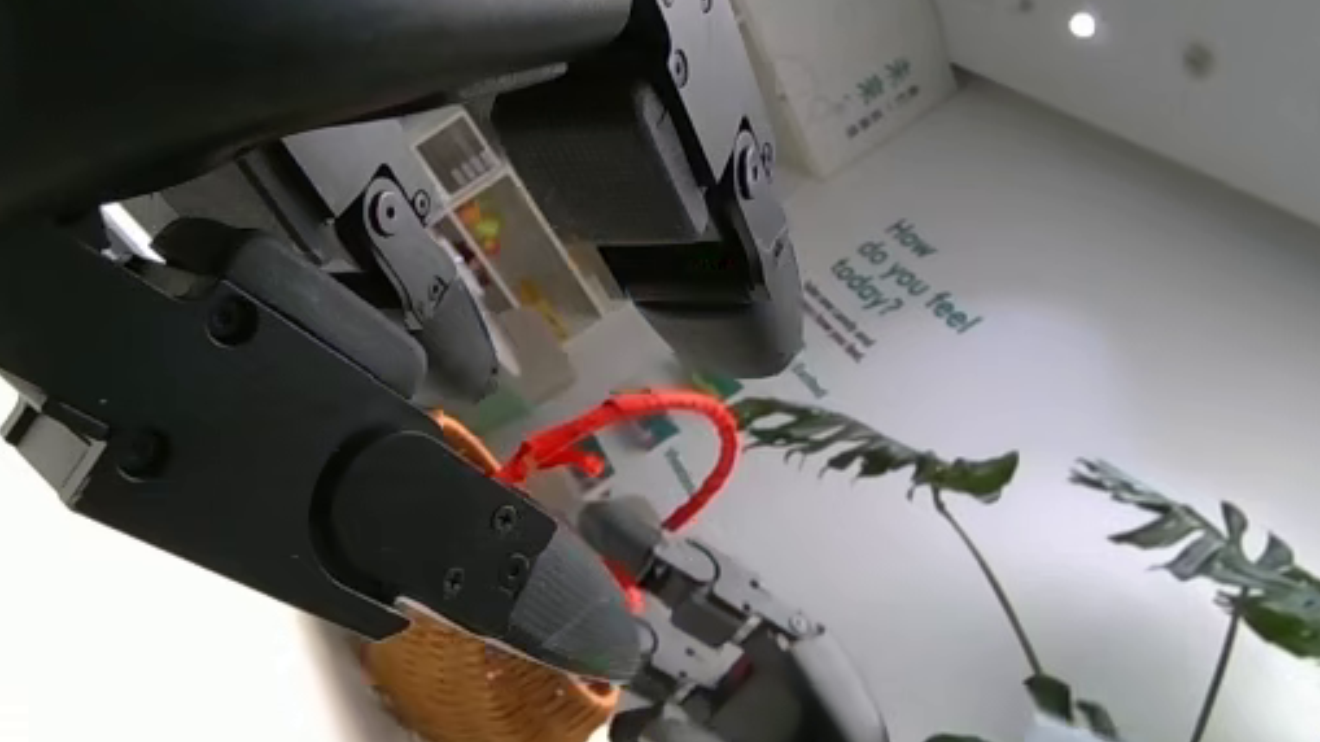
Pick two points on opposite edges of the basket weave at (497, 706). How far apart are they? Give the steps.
Actual size ≈ 11.3 cm
Edge pixels: (366, 657), (587, 740)
Apparent size = sqrt((587 - 366)^2 + (740 - 657)^2) = 236 px
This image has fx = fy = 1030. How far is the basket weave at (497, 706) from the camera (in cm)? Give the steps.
Distance = focal length * actual size / apparent size = 1030 * 11.3 / 236 = 49.3 cm
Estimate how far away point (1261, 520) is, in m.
2.631
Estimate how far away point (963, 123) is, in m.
4.104
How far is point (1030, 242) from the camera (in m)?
3.550
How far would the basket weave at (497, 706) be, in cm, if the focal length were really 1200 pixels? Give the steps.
Distance = focal length * actual size / apparent size = 1200 * 11.3 / 236 = 57.5 cm
